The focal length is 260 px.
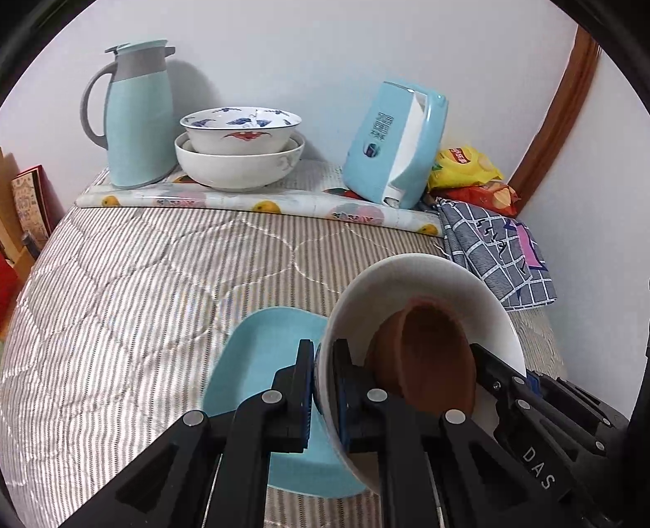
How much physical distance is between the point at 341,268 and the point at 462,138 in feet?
1.469

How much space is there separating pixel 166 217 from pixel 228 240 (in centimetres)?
10.5

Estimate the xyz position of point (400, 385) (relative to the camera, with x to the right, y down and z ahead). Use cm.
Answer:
(2.9, 4.5, 8.4)

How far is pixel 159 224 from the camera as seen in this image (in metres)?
0.282

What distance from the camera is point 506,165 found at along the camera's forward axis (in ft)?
1.696

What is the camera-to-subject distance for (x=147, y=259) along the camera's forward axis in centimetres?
24.6

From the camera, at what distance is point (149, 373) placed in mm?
171

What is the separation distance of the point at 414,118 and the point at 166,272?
36.6 cm

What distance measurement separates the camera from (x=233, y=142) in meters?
0.270

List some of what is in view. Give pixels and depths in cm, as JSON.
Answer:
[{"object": "pale blue jug", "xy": [135, 118], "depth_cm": 24.4}, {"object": "light blue square plate", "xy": [264, 366], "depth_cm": 19.4}, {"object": "fruit-print mat", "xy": [251, 201], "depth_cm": 31.9}, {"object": "striped quilt", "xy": [140, 292], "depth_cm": 21.8}, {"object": "larger white bowl", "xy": [239, 167], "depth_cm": 28.2}, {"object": "patterned bowl", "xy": [241, 129], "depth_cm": 25.8}]

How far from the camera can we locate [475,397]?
0.119m

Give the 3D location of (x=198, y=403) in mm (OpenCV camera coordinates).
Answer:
(-106, 115, 169)

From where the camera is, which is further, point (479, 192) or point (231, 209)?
point (479, 192)

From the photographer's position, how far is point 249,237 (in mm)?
303

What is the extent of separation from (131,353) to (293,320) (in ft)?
0.539

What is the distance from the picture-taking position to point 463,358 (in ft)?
0.396

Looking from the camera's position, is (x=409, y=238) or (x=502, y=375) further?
(x=409, y=238)

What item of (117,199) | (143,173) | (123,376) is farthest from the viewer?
(143,173)
